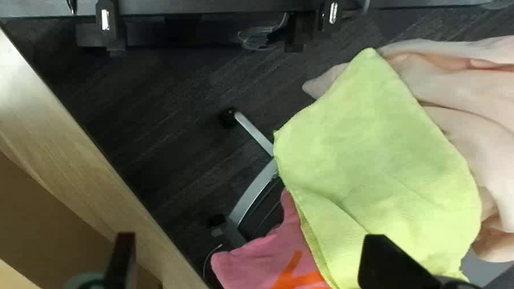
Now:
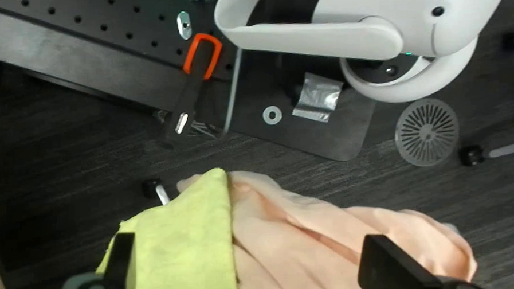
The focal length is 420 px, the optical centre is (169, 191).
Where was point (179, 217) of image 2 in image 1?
[341, 105]
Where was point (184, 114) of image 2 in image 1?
[334, 3]
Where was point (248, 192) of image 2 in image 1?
[409, 59]
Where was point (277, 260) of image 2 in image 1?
[480, 102]
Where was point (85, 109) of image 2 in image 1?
[143, 63]
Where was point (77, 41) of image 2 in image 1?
out of view
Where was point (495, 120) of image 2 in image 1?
out of view
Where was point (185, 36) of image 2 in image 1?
out of view
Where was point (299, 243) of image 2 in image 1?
[498, 80]
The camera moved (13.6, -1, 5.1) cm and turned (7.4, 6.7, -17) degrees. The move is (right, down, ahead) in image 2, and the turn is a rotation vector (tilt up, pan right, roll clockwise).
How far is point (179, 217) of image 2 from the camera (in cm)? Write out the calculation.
In image 1: (341, 105)
Lens distortion: small
With the camera's turn undone = (341, 105) rotated by (-7.4, -6.7, 17) degrees = (294, 206)
Disparity in x = 294 - 179 = 115 px
Pixels from centre = 294 - 169 = 125 px
Depth = (focal length * move right - pixels from centre * move ahead) / disparity = (420 * 13.6 - 125 * 5.1) / 115 = (5712 - 637.5) / 115 = 5074.5 / 115 = 44.1 cm
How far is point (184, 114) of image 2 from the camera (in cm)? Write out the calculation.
In image 1: (334, 3)
Lens distortion: small
With the camera's turn undone = (334, 3) rotated by (-7.4, -6.7, 17) degrees = (311, 115)
Disparity in x = 311 - 184 = 127 px
Pixels from centre = 311 - 169 = 142 px
Depth = (focal length * move right - pixels from centre * move ahead) / disparity = (420 * 13.6 - 142 * 5.1) / 127 = (5712 - 724.2) / 127 = 4987.8 / 127 = 39.3 cm
